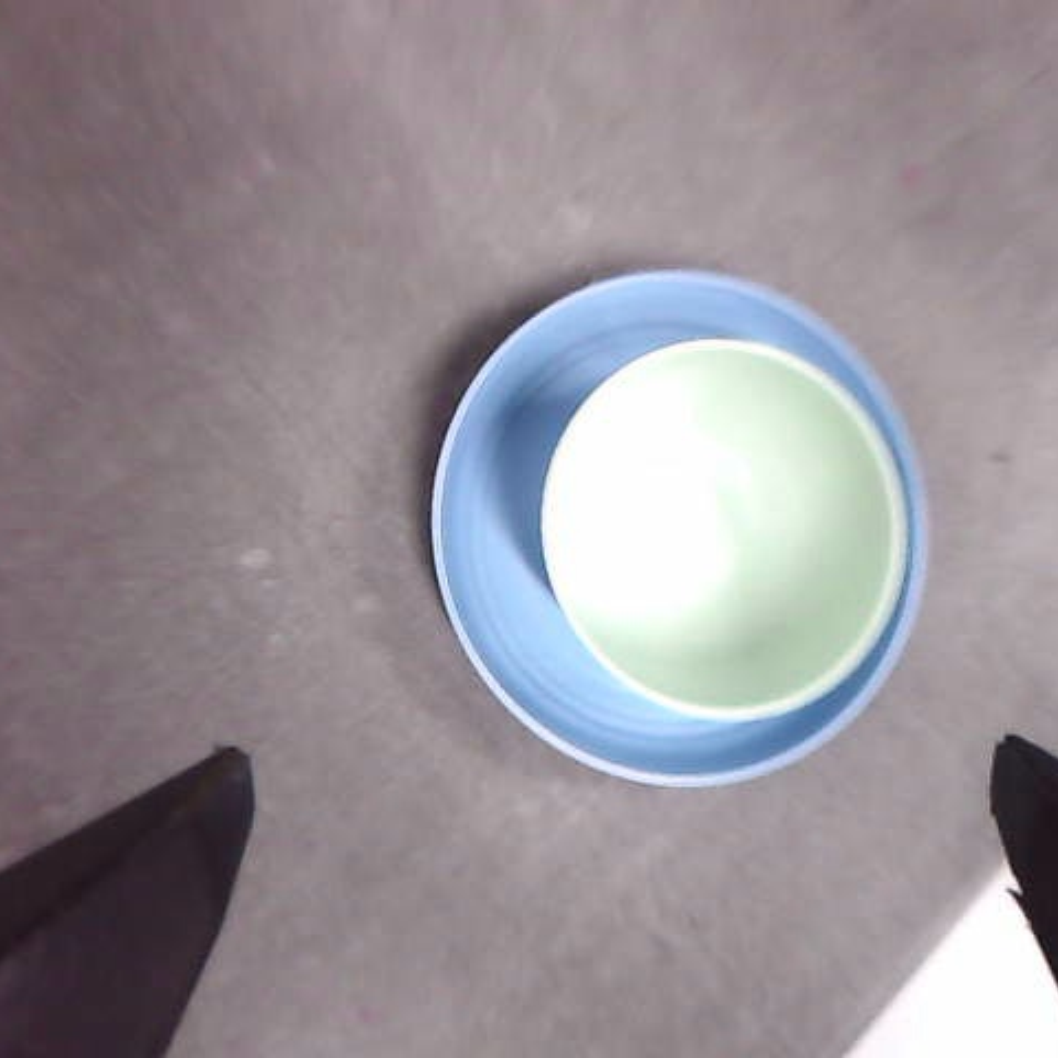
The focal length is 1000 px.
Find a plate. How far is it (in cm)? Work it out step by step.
Position in the image: (497, 530)
Edges: (677, 272), (677, 785)
Size in the image = 785 − 272 = 513 px
Physical size ≈ 20.0 cm
Distance = focal length × physical size ÷ size in the image = 1000 × 20.0 ÷ 513 = 39.0 cm
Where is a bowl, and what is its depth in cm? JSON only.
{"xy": [726, 523], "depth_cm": 41.2}
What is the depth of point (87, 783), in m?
0.35
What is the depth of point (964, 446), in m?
0.45
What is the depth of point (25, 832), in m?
0.34
